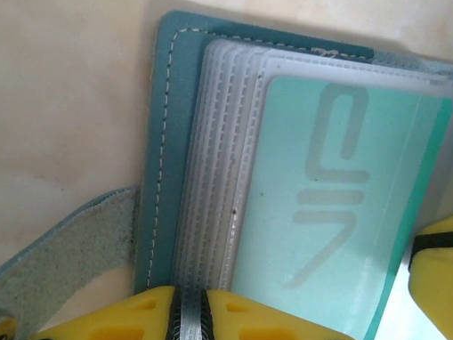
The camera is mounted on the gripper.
**How far in front of the tool tip does the teal-green credit card at 328,228 sit along the gripper's pointing direction, ignoring sideways offset in mm? Just the number.**
8

**Which direction, left or right, aligns the end effector with the teal-green credit card at 328,228?**
right

**In the image, to point at the teal-green credit card at 328,228, up or down for the end effector?**
up

